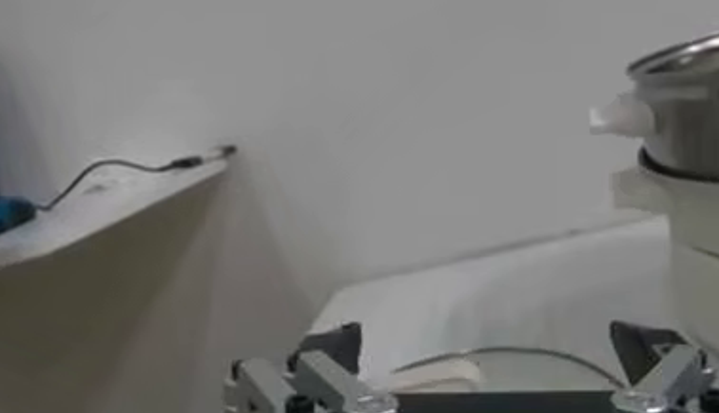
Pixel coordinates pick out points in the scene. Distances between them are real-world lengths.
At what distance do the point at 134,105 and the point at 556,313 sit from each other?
613mm

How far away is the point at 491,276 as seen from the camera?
0.733 meters

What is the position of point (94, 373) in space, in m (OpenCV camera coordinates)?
(-0.391, 0.249, 1.011)

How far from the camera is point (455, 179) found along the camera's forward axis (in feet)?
2.612

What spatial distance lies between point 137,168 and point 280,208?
183mm

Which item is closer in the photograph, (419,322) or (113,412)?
(419,322)

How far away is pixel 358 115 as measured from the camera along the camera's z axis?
2.642ft

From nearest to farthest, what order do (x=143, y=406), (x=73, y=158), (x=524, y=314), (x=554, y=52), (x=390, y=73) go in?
1. (x=524, y=314)
2. (x=554, y=52)
3. (x=390, y=73)
4. (x=73, y=158)
5. (x=143, y=406)

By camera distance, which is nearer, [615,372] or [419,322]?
[615,372]

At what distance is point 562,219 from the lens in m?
0.776

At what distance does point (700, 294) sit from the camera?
0.415 metres

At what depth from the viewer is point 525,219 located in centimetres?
78.8

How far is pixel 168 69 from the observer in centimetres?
85.4

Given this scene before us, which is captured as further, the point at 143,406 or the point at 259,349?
the point at 143,406

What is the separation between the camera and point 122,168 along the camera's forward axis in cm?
84.3

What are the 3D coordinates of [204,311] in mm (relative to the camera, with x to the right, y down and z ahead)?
(-215, 148, 936)

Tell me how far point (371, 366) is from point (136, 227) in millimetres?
466

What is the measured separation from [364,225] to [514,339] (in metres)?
0.318

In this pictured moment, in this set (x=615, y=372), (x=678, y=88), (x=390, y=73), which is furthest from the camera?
(x=390, y=73)

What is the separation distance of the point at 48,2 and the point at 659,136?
0.794m

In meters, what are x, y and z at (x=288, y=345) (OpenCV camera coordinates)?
(-0.097, 0.196, 0.918)

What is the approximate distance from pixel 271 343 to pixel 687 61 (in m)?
0.666

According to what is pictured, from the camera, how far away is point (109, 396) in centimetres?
101.5
